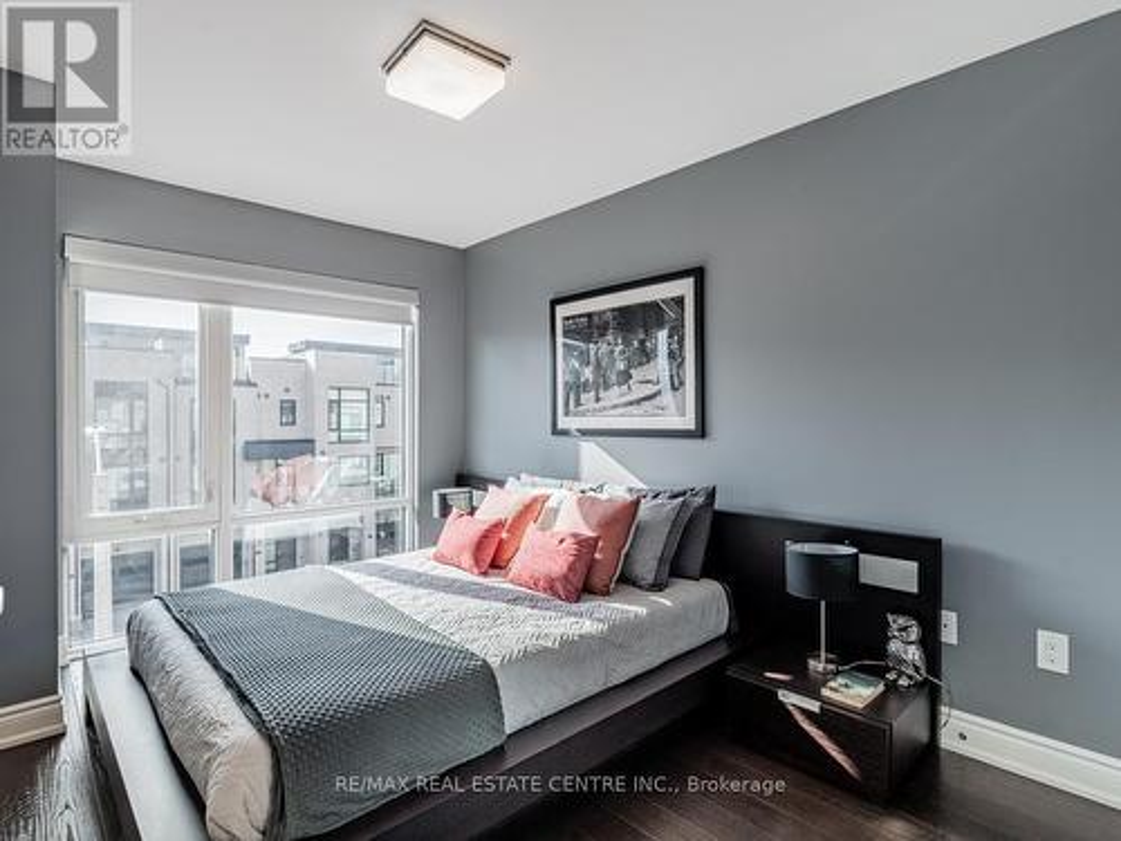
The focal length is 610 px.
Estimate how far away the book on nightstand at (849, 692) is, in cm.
224.4
